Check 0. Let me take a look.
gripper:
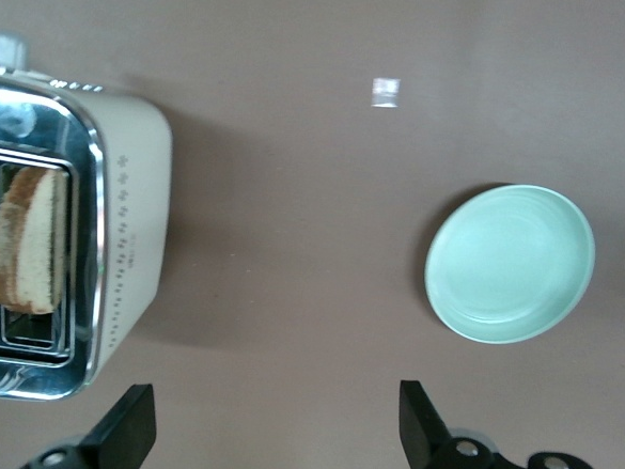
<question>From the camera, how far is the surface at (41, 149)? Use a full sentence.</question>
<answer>The camera's distance to the surface at (41, 149) comes out to 10.6 inches.</answer>
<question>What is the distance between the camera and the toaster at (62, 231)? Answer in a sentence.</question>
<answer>The toaster at (62, 231) appears at a camera distance of 11.3 inches.</answer>
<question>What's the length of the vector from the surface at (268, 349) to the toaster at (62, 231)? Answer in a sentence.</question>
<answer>A string stretched from the surface at (268, 349) to the toaster at (62, 231) would measure 12.1 inches.</answer>
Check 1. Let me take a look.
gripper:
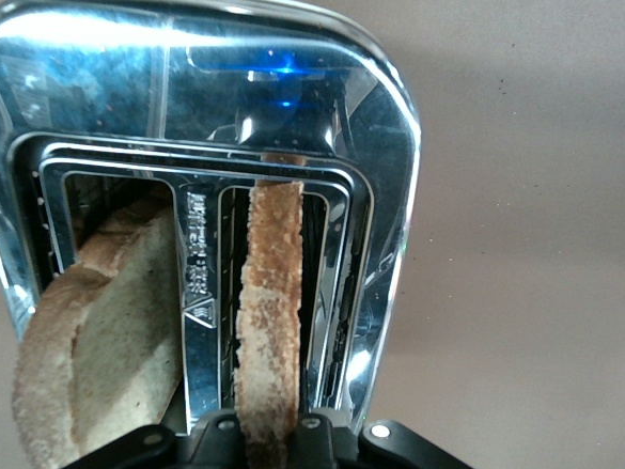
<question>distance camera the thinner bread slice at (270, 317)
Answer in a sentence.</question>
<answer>Seen from the camera, the thinner bread slice at (270, 317) lies at a depth of 4.8 inches.</answer>
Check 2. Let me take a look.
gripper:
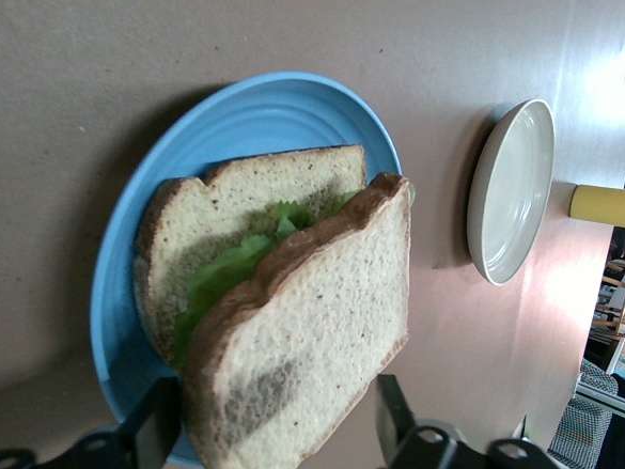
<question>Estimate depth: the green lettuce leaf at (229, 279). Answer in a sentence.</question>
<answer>In camera coordinates, the green lettuce leaf at (229, 279) has a depth of 6.7 inches.</answer>
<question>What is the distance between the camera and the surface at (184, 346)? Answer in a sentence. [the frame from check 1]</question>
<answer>The image puts the surface at (184, 346) at a depth of 6.5 inches.</answer>
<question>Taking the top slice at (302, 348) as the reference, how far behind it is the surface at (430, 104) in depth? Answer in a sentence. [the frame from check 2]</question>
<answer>The distance from the camera to the surface at (430, 104) exceeds that to the top slice at (302, 348) by 5.9 inches.</answer>
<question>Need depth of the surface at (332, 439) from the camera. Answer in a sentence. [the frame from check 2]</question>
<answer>From where the picture was taken, the surface at (332, 439) is about 12.4 inches away.</answer>
